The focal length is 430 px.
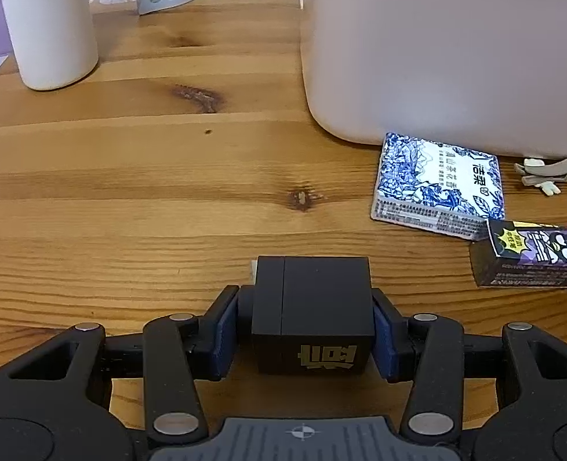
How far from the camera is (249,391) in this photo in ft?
0.495

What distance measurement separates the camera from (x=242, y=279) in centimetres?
18.3

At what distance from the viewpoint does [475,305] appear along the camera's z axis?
0.581 ft

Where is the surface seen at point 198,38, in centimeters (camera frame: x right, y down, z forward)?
(-7.2, -15.8, 33.0)

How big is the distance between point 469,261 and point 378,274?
0.047m

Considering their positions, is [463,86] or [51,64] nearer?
[463,86]

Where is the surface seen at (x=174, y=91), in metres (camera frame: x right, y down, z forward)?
(-0.074, -0.092, 0.275)

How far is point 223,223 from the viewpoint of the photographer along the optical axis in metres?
0.202

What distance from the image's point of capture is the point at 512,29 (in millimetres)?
163

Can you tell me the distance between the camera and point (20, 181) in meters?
0.213

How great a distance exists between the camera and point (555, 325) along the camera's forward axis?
16.9 cm

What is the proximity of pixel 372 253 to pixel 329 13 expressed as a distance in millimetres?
113

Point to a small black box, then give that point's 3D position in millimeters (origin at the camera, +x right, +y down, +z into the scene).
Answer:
(312,314), at (9, 25, 129)

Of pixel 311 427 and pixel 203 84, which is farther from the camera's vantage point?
pixel 203 84

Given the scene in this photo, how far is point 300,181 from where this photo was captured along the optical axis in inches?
8.76

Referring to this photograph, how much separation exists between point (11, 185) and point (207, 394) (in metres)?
0.164

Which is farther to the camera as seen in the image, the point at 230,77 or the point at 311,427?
the point at 230,77

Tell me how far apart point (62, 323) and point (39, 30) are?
8.02 inches
